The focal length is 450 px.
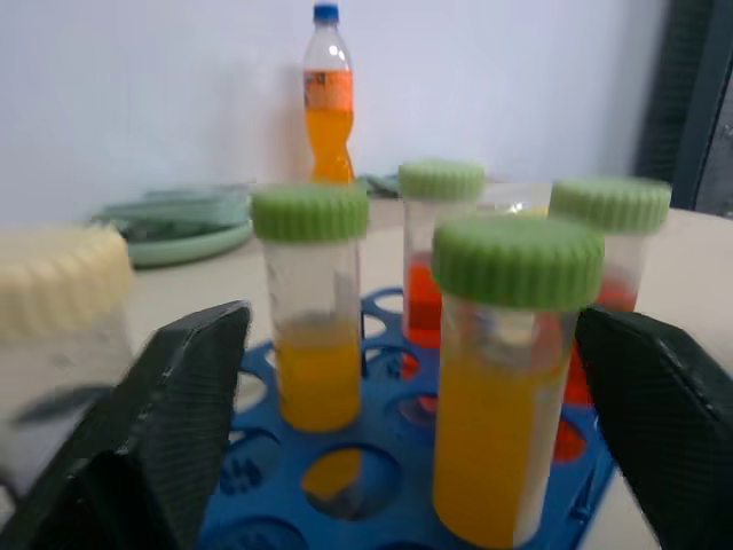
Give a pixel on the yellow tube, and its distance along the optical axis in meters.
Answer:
[505,389], 0.091 meters

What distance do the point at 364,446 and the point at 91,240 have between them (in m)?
0.09

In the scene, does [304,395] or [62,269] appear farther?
[304,395]

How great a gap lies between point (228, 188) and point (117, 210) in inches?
4.47

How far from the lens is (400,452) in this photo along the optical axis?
5.15 inches

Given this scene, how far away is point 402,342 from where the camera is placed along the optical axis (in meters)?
0.20

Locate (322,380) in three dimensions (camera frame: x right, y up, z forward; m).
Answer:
(-0.014, -0.031, 0.136)

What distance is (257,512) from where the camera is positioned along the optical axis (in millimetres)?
109

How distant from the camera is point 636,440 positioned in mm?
75

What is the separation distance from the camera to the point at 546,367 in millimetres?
89

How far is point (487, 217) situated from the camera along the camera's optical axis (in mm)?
99

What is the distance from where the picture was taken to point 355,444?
5.24 inches

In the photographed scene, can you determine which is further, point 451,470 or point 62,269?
point 451,470

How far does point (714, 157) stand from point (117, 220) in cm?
124.1

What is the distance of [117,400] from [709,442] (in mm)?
82

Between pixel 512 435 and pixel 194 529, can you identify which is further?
pixel 512 435

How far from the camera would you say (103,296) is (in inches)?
2.83

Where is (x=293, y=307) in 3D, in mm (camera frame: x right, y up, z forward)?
(-22, -9, 133)
